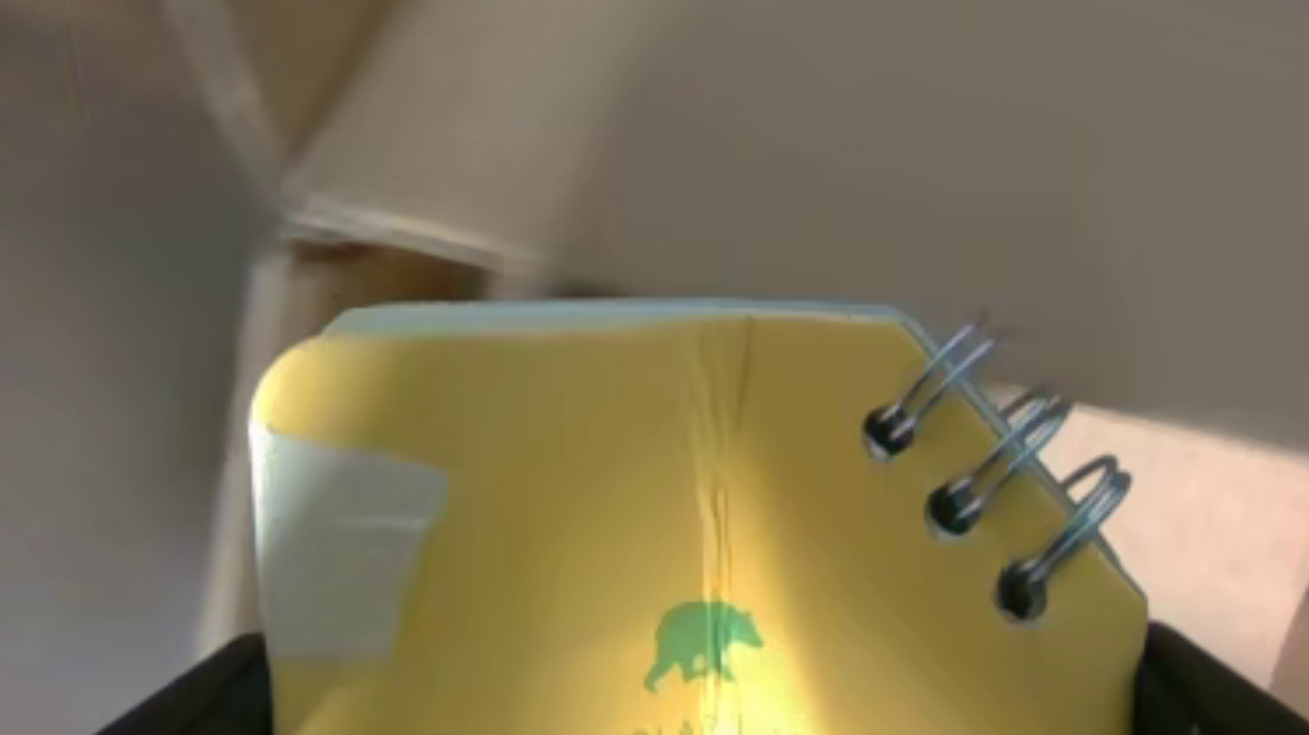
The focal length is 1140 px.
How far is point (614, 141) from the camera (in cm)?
14.5
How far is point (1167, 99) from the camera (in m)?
0.160
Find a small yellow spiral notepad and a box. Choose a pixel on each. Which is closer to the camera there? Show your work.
Small yellow spiral notepad: pixel (677, 708), depth ≈ 9.5 cm
Box: pixel (1223, 26), depth ≈ 16.9 cm
Depths: 9.5 < 16.9
Closer to the camera: small yellow spiral notepad
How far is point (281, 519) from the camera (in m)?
0.092
